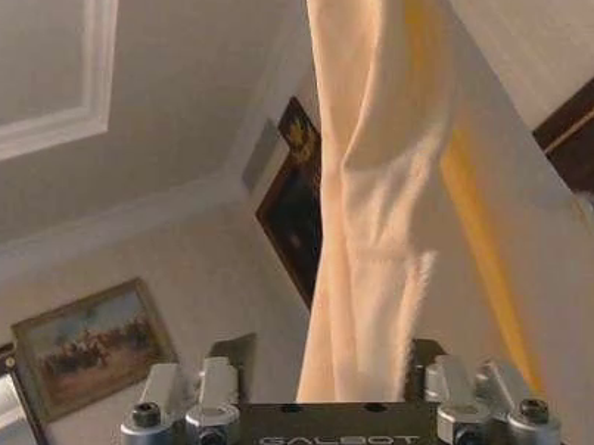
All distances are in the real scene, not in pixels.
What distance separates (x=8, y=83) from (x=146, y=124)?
0.80 meters

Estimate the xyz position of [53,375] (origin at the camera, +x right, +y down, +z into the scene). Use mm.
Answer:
(-1414, 888, 3351)

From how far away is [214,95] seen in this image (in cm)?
334.2

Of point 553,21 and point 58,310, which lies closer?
point 553,21

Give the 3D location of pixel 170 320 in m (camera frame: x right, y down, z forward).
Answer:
(-0.815, 0.631, 3.731)

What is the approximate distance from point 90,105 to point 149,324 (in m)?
1.44

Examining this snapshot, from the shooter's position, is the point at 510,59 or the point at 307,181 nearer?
the point at 510,59

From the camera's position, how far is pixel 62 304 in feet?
11.66

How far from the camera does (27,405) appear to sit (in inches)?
126.11

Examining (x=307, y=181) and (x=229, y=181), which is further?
(x=229, y=181)

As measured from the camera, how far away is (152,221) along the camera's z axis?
4.00 meters

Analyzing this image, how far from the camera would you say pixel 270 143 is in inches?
146.82

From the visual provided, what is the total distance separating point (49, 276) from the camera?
3607 mm

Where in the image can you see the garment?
[383,153]

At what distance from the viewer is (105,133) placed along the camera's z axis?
3091mm

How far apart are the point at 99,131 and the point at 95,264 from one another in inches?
41.83

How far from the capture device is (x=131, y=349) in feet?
11.70

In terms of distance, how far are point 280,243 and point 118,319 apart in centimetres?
120.6
